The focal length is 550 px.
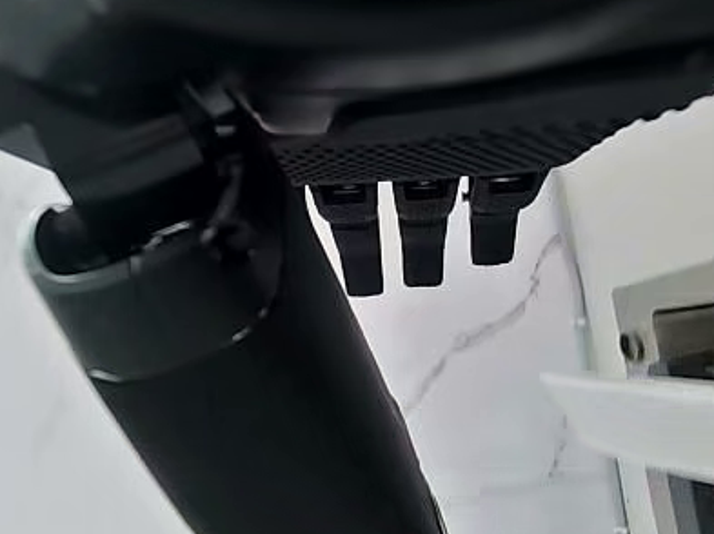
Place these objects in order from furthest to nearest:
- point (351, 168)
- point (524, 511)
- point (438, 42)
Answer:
1. point (524, 511)
2. point (351, 168)
3. point (438, 42)

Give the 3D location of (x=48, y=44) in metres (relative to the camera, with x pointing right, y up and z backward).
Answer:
(-0.026, 0.018, -0.049)

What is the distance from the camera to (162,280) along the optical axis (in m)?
0.055

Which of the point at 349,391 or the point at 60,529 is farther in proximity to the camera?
the point at 60,529

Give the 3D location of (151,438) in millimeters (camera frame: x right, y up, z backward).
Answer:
(-24, -20, -62)

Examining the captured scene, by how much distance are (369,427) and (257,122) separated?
0.126 feet

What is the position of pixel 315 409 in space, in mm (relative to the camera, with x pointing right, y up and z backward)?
(-5, -17, -64)

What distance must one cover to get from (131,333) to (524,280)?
0.478m

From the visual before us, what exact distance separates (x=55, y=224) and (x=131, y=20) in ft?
0.079

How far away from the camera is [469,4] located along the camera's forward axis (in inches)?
1.88

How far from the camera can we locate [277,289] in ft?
0.199

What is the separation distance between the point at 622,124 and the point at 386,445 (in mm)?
48

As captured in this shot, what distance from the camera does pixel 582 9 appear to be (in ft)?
0.160

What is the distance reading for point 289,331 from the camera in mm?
62

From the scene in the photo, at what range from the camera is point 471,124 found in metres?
0.061

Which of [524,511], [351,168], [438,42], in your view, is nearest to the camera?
[438,42]

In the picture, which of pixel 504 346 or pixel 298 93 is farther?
pixel 504 346

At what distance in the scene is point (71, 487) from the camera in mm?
515

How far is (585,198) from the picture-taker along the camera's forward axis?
19.72 inches

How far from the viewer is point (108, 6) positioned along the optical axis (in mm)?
45

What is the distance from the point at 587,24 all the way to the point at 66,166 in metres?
0.049

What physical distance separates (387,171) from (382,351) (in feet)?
1.458

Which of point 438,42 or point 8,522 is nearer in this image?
point 438,42
